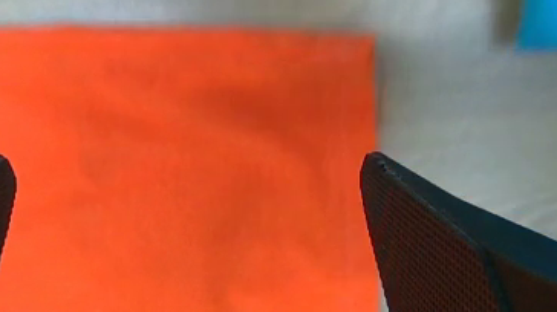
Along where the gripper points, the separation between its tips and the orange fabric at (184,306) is 0.010 m.
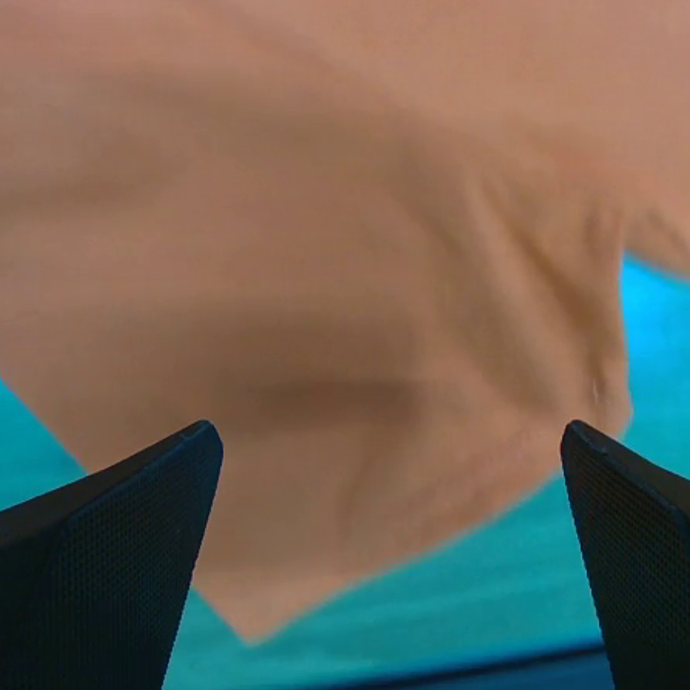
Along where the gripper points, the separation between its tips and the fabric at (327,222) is 0.055 m.
